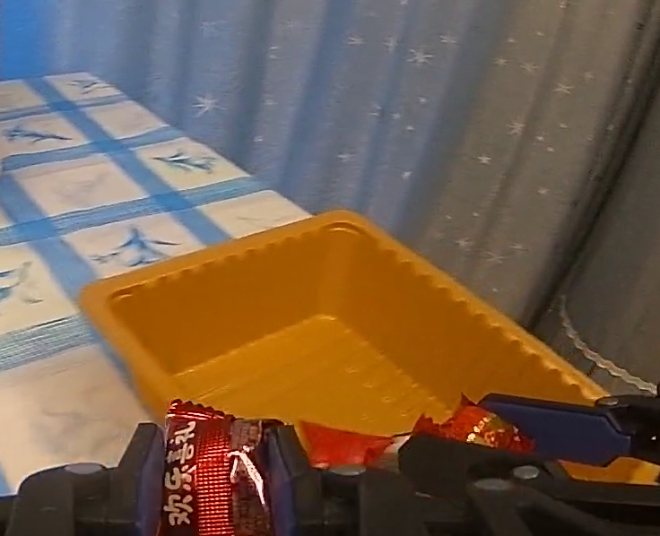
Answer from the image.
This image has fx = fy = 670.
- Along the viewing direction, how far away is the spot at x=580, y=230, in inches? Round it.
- About 52 inches.
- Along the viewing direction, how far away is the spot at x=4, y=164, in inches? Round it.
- About 21 inches.
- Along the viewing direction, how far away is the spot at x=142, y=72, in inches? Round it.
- About 31 inches.
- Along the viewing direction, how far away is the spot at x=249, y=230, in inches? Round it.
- About 21 inches.
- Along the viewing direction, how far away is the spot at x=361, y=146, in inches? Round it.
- About 42 inches.
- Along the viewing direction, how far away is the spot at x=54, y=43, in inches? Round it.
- About 28 inches.
